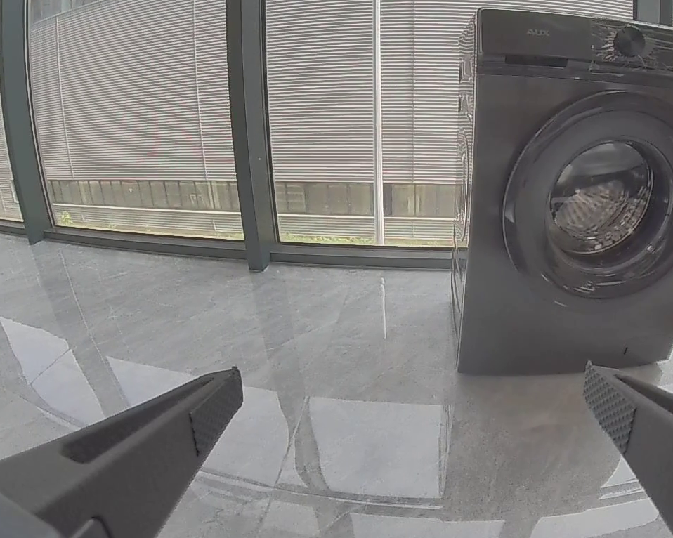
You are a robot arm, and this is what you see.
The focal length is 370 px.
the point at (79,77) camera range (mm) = 1455
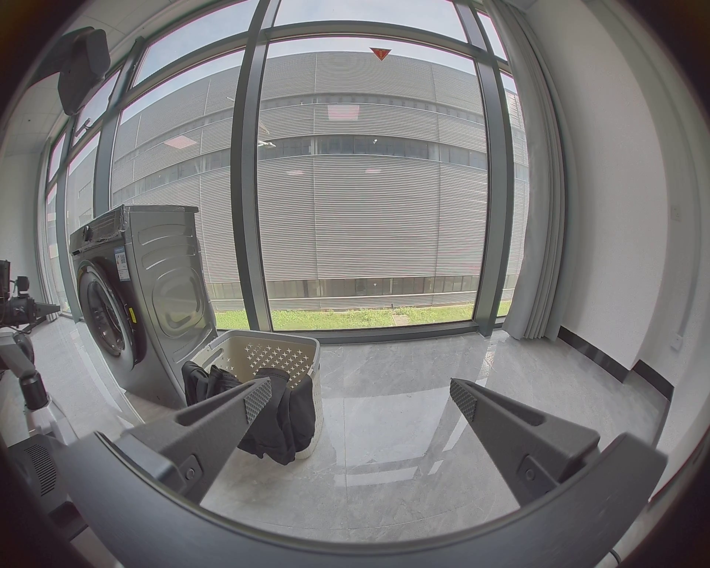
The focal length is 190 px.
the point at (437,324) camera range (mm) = 1255
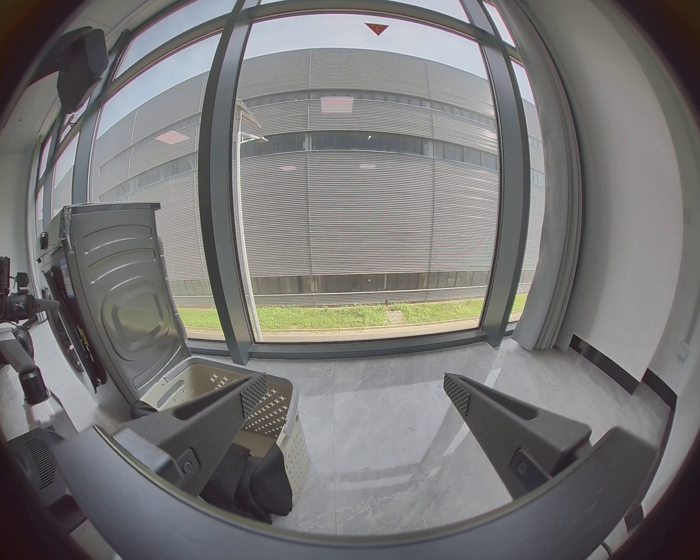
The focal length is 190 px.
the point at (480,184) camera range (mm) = 829
